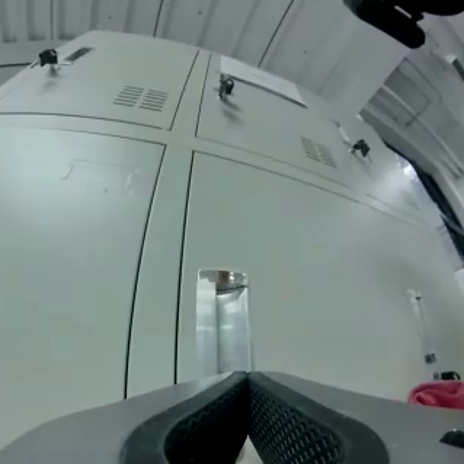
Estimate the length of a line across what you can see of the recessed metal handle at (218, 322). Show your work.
Physical span ≈ 4.1 cm
Opposite edges: (196, 323), (250, 321)
Span in the image = √((250 − 196)² + (323 − 321)²) = 54 px
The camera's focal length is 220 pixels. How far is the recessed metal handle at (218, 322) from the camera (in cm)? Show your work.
Distance = focal length × physical span ÷ span in the image = 220 × 4.1 ÷ 54 = 16.7 cm
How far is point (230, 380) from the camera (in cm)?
9.7
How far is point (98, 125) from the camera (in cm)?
19.7
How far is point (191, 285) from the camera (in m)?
0.162
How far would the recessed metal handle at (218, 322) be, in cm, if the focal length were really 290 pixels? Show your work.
Distance = focal length × physical span ÷ span in the image = 290 × 4.1 ÷ 54 = 22.0 cm
